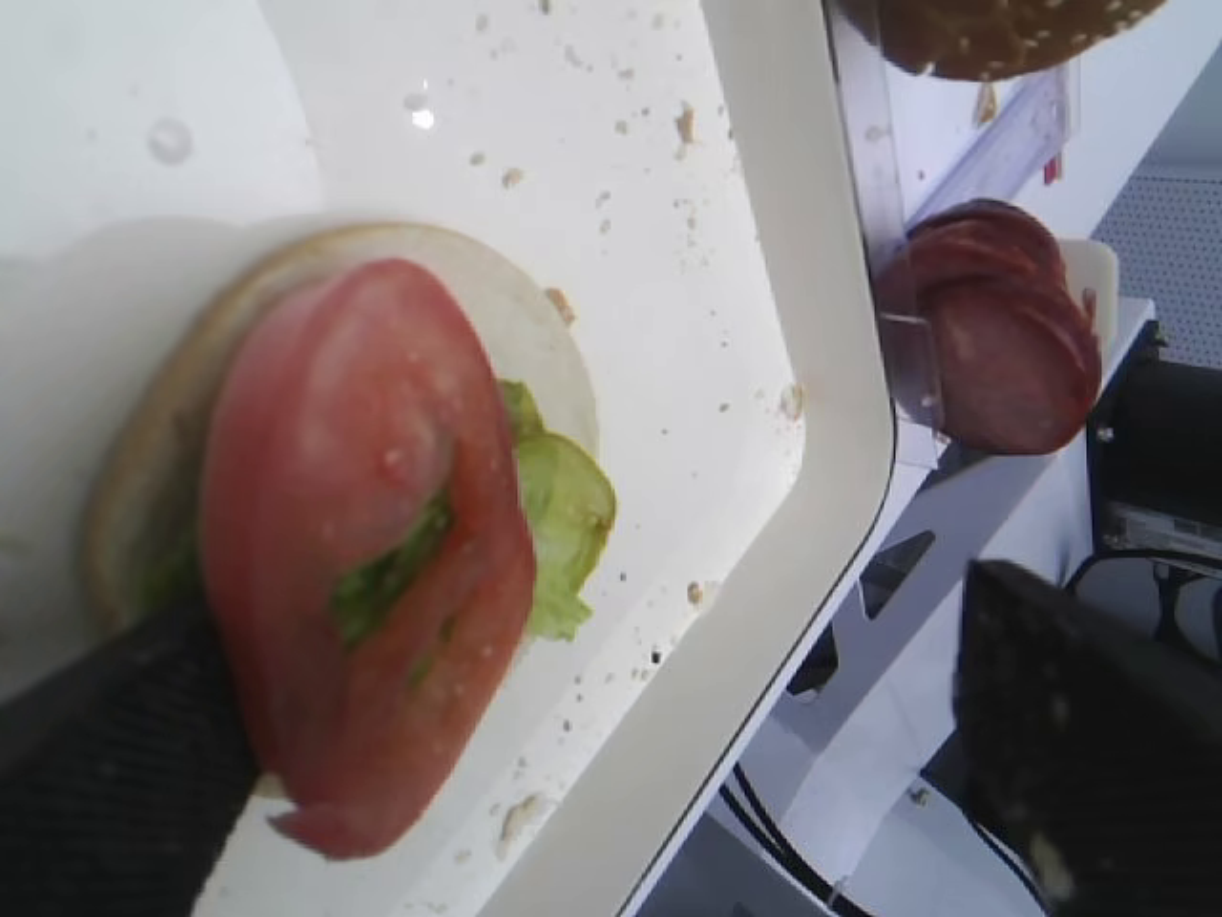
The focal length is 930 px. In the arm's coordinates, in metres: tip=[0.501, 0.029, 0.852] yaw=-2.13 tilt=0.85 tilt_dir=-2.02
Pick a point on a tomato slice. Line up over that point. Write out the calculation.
Tomato slice: pixel (365, 572)
Going straight down, the gripper lands at: (498, 575)
Offset right in the picture ≈ -0.022 m
Offset up in the picture ≈ 0.010 m
Picture right, in the arm's axes = (cos(yaw), sin(yaw)) = (cos(-2.13), sin(-2.13)) = (-0.531, -0.848)
Picture up, in the arm's axes = (-sin(yaw), cos(yaw)) = (0.848, -0.531)
Move = offset right × picture right + offset up × picture up = -0.022 × (-0.531, -0.848) + 0.010 × (0.848, -0.531) = (0.020, 0.013) m
Target = tip + move = (0.501, 0.029) + (0.020, 0.013) = (0.521, 0.042) m
Length of the move = √(0.020² + 0.013²) = 0.024 m
Already lined up (within 0.02 m)? 0.024 ≥ 0.02, so no
